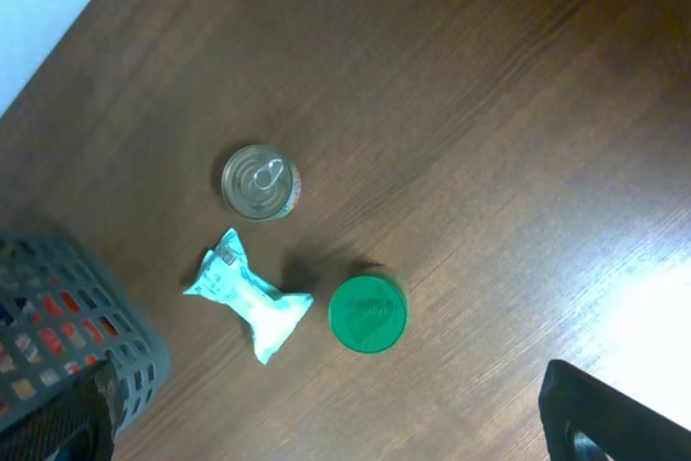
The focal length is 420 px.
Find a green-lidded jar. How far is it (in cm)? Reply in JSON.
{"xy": [369, 300], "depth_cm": 34.5}
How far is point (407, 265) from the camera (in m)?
0.42
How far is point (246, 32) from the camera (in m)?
0.45
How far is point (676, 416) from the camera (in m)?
0.38
